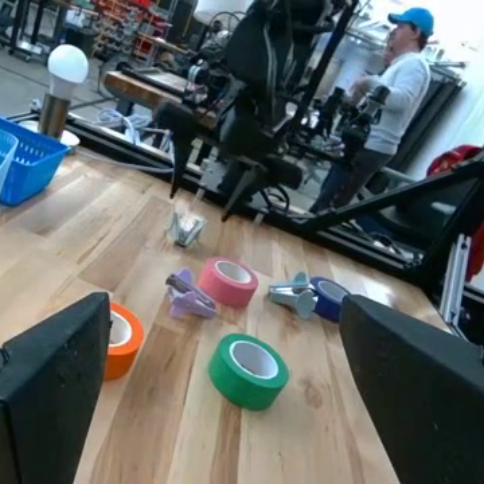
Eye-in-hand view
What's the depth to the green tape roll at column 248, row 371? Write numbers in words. thirty-four centimetres
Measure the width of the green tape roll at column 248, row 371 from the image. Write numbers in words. six centimetres
